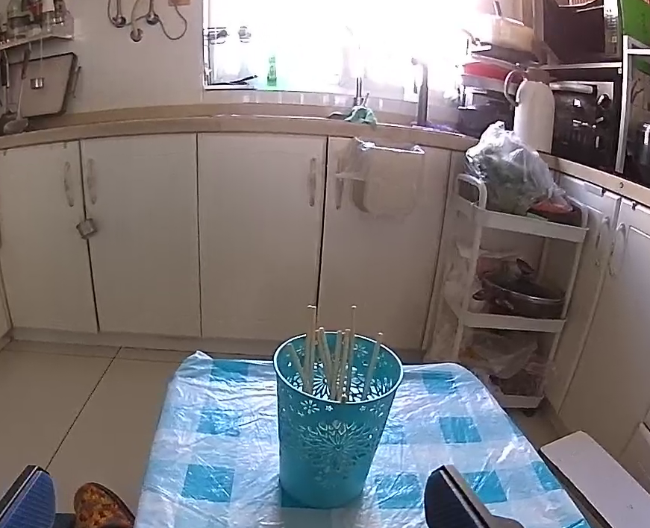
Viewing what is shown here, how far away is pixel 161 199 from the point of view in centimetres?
130.1

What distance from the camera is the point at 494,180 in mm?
1114

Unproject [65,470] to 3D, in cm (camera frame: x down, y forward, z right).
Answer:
(50.1, 91.2, -63.1)

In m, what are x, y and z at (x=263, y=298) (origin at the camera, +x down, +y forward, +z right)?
(0.108, 1.430, -0.192)

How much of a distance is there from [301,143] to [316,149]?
0.154 feet

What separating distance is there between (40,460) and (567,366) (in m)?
1.496

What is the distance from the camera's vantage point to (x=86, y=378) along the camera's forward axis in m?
1.282

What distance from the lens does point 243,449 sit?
521 millimetres

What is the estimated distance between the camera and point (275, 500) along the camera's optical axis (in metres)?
0.450

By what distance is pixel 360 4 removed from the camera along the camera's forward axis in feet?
5.477

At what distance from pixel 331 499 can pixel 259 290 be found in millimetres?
1015

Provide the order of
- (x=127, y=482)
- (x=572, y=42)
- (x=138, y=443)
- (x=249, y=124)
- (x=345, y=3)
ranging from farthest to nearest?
(x=345, y=3) → (x=572, y=42) → (x=249, y=124) → (x=138, y=443) → (x=127, y=482)

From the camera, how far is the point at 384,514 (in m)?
0.446

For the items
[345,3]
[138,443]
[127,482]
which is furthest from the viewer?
[345,3]

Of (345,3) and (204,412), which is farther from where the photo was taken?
(345,3)

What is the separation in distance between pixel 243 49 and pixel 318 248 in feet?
3.078

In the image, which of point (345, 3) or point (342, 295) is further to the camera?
point (345, 3)

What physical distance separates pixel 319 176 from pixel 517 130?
2.287 feet

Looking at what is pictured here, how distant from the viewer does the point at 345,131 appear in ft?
4.177

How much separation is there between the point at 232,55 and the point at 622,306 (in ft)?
5.277

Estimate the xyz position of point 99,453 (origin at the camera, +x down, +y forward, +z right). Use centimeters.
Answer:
(47.7, 99.7, -57.0)

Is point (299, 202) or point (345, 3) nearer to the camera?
point (299, 202)

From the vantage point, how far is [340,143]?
1.282 m
